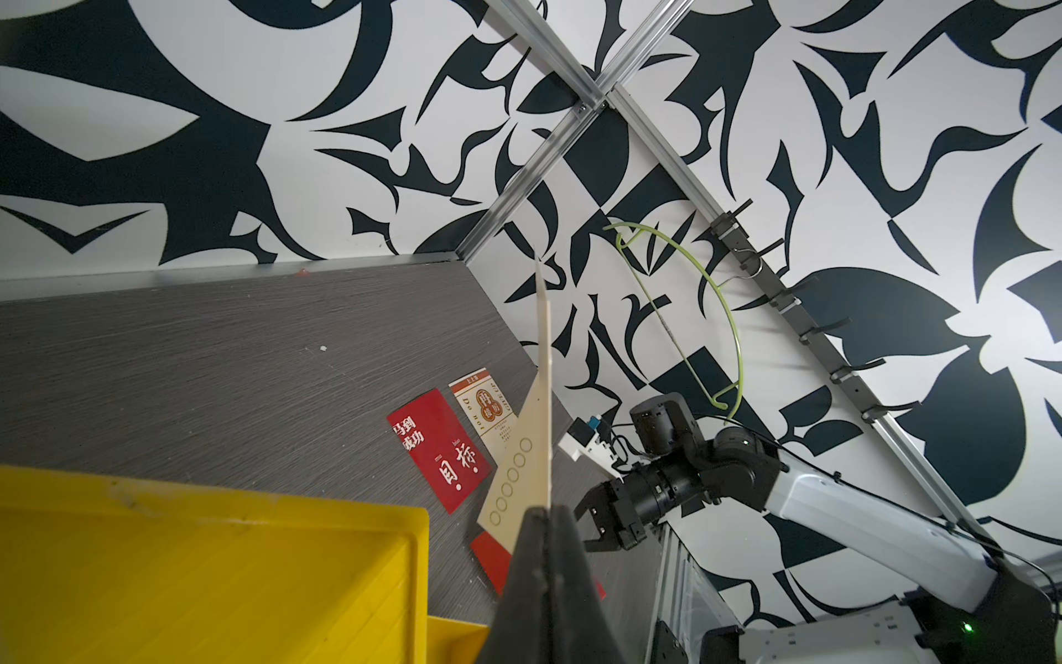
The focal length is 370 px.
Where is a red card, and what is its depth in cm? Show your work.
Location: (451, 462)
Edge pixels: (411, 402), (471, 492)
Apparent size = √((471 − 411)² + (492 − 402)²) = 108 px
Actual size ≈ 14.3 cm
Distance = focal length × actual size ÷ apparent size = 370 × 14.3 ÷ 108 = 49.0 cm
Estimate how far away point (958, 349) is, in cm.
57.1
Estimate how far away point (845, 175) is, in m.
0.586
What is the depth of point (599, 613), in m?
0.061
